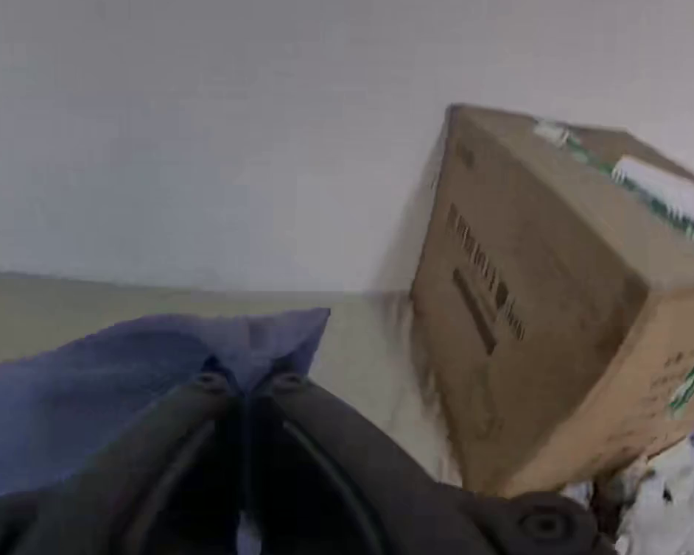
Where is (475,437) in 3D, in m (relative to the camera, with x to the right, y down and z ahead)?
(0.238, 0.291, 0.719)

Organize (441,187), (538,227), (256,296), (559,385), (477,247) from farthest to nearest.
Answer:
1. (256,296)
2. (441,187)
3. (477,247)
4. (538,227)
5. (559,385)

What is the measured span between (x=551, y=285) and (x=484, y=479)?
0.351m

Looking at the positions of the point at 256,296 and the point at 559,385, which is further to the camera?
the point at 256,296

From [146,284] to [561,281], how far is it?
91.9 centimetres

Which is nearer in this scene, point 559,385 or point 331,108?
point 559,385

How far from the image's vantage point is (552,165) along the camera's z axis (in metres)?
0.627

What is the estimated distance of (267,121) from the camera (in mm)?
788

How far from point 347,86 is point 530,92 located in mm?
425

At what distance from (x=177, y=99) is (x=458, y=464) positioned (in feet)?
2.928

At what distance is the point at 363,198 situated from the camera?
3.062 feet

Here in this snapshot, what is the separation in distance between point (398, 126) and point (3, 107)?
89.2 centimetres

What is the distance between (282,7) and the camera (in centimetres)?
65.2

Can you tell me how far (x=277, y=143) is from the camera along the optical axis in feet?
2.694

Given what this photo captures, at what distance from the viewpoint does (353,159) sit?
870 mm

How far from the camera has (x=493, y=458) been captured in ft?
2.150

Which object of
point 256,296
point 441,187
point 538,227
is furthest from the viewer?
point 256,296

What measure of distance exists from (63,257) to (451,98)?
1.019 m

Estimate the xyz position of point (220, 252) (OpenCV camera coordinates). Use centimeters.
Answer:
(-29.8, -5.6, 96.2)

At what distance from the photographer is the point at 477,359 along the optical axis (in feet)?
2.465

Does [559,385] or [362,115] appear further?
[362,115]

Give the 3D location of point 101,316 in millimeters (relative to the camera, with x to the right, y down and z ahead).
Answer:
(-563, 115, 867)

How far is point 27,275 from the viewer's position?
35.87 inches
